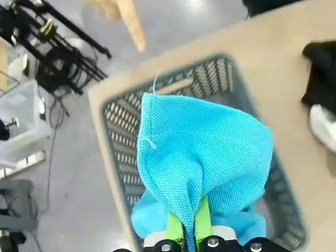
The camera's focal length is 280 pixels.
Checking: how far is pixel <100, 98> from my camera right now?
Close to 57.9 centimeters.
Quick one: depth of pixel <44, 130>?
Approximately 164.5 centimeters.
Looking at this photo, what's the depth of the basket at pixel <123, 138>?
That's 45.7 centimeters.
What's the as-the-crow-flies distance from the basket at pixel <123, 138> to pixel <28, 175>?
They're about 152.8 centimeters apart.
